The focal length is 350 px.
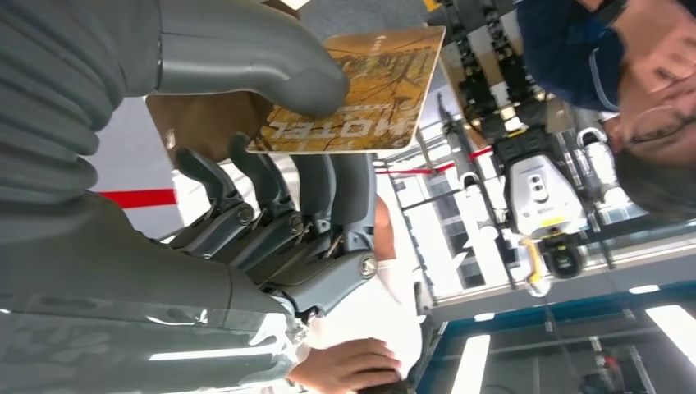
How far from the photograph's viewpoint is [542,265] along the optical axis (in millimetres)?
1787

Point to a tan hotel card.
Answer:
[362,91]
